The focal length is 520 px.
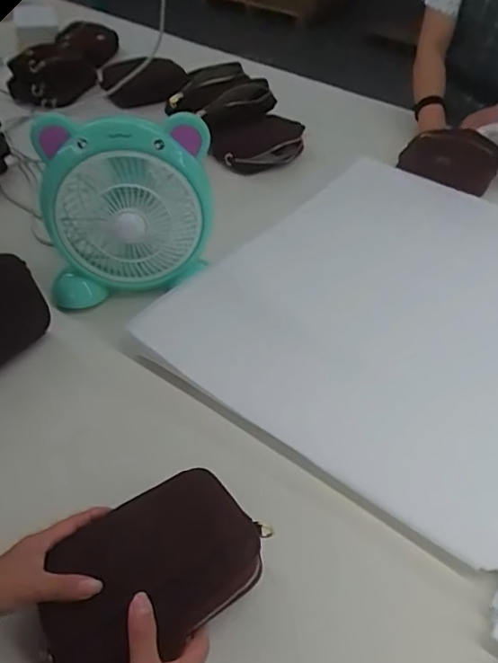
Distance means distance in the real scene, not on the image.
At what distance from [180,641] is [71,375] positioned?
0.40m

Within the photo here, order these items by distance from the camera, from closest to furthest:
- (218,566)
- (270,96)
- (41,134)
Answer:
1. (218,566)
2. (41,134)
3. (270,96)

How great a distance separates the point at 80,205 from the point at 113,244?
6.9 centimetres

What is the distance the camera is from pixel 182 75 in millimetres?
1024

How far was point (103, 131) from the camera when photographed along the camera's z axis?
64.0 centimetres

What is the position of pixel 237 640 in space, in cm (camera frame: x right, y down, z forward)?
(-1.2, 32.7, 55.1)

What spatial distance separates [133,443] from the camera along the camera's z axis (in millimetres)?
673

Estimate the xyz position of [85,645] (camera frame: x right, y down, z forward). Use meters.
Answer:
(-0.136, 0.261, 0.434)

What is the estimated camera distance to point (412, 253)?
0.91 meters

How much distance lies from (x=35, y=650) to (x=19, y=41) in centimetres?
126.5

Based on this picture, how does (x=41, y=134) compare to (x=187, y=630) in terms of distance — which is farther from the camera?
(x=41, y=134)

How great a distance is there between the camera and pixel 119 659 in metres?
0.43

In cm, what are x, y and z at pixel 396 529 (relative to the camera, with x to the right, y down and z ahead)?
(16.2, 21.8, 57.2)

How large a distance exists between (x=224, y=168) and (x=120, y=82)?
0.30 metres

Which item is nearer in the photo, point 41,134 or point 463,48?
point 41,134

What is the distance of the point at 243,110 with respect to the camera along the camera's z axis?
1.03 metres

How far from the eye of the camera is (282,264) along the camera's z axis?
33.85 inches

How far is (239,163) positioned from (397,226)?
1.084ft

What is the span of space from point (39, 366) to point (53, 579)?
1.115 ft

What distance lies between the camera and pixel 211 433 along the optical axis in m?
0.65

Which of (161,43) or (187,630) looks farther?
(161,43)

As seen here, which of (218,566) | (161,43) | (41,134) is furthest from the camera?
(161,43)

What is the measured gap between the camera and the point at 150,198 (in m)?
0.68
